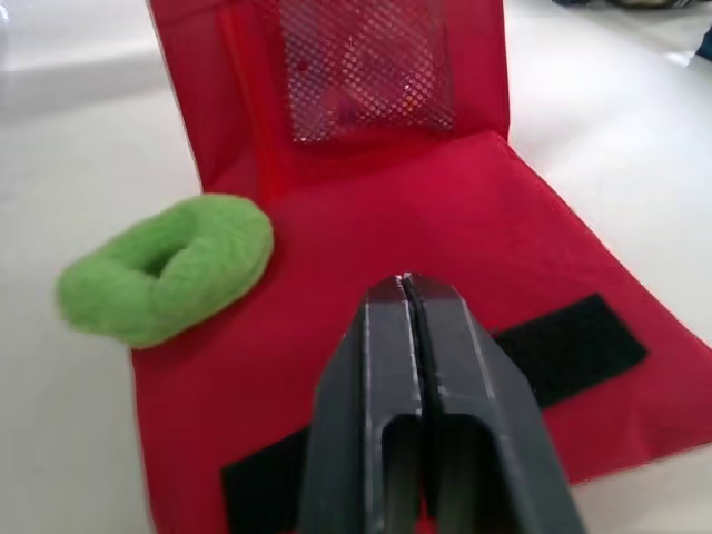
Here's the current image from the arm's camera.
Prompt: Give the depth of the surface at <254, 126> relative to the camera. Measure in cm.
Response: It's 22.8 centimeters away.

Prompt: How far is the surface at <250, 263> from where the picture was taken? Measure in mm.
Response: Around 144 millimeters.

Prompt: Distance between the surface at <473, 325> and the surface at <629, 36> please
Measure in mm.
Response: About 487 millimeters apart.

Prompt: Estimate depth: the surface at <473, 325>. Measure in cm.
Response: Close to 7.0 centimeters.

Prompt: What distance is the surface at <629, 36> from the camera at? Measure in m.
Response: About 0.416 meters.

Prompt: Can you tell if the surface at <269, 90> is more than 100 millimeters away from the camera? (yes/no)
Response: yes

